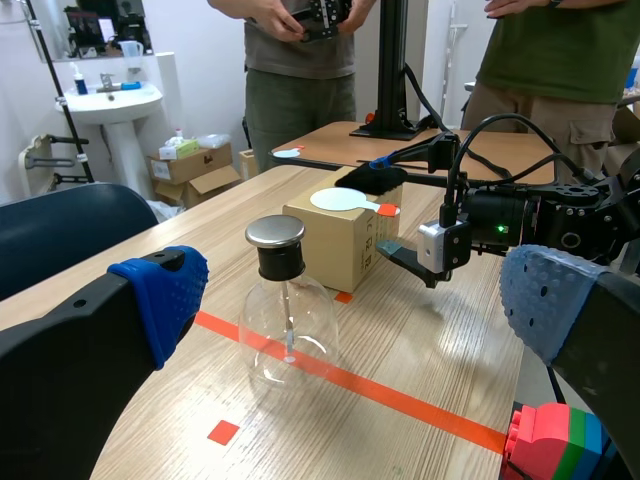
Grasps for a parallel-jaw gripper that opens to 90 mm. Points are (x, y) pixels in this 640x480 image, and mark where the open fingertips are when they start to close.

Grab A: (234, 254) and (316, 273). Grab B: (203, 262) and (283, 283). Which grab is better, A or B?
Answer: A

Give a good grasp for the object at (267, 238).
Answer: [[239, 259], [314, 264]]

